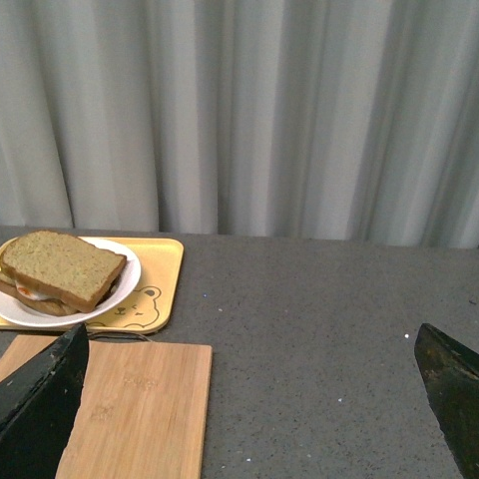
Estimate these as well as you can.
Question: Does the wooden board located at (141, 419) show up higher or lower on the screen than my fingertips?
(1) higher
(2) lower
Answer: 2

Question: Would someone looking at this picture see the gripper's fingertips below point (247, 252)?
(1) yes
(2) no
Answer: 1

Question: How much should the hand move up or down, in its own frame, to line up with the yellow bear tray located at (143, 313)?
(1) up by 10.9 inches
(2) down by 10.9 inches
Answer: 2

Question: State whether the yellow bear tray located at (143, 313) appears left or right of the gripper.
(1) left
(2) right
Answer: 1

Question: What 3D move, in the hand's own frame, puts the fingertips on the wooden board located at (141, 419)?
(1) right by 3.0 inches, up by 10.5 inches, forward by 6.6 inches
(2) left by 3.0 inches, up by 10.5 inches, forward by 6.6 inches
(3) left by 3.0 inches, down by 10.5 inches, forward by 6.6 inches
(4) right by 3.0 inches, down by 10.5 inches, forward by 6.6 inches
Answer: 3

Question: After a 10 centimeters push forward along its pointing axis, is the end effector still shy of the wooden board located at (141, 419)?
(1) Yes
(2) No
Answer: 1

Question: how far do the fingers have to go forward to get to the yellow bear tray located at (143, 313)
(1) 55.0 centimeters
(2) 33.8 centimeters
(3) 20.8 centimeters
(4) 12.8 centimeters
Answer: 2

